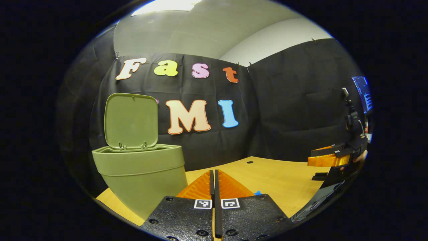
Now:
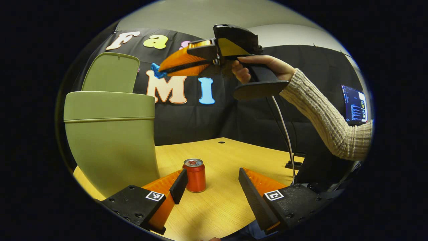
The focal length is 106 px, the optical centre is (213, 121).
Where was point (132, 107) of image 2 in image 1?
[165, 160]
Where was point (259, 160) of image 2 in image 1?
[287, 177]
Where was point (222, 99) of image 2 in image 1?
[245, 119]
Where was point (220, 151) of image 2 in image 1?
[249, 172]
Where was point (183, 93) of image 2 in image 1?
[206, 119]
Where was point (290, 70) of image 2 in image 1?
moved
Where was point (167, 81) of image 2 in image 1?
[188, 110]
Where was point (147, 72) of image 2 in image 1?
[166, 103]
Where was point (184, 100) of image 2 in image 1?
[208, 127]
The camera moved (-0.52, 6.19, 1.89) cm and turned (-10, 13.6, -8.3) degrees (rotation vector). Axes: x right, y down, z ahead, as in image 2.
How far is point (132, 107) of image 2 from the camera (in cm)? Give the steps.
In image 1: (165, 160)
Lens distortion: too large to triangulate
Estimated depth ~ 13.1 cm
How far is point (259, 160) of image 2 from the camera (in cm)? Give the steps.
In image 1: (287, 177)
Lens distortion: too large to triangulate
Estimated depth ~ 43.8 cm
